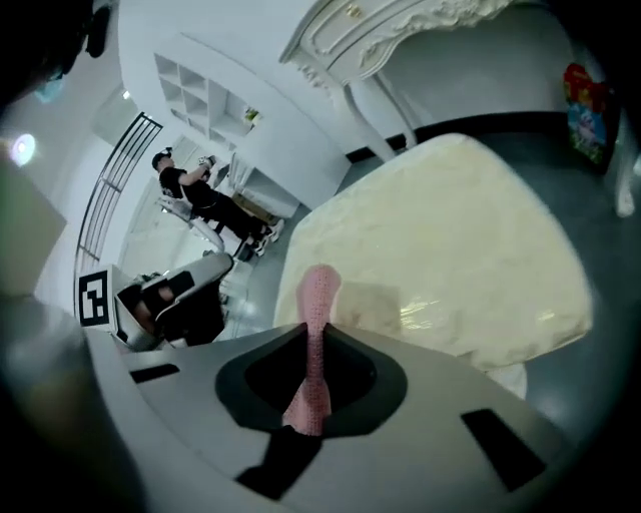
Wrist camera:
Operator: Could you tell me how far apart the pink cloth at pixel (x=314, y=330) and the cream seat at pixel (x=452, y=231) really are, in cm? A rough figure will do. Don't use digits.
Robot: twelve centimetres
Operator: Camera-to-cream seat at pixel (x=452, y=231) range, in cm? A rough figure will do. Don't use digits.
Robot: nine centimetres
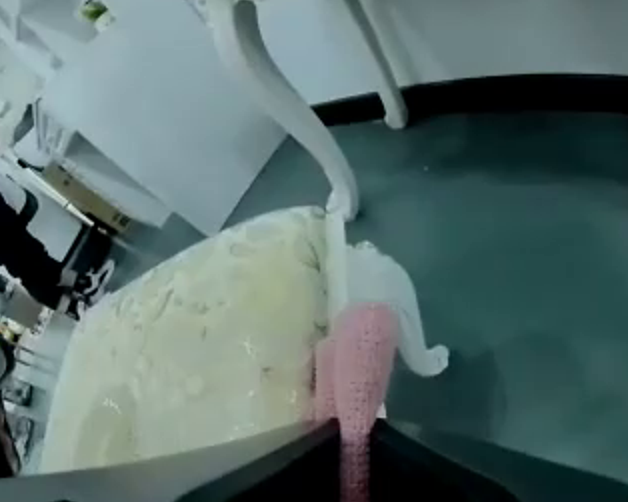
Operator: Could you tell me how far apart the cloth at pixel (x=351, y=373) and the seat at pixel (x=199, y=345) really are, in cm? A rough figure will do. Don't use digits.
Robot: nine centimetres
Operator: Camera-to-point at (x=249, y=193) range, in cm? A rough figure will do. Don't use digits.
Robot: one hundred twenty centimetres
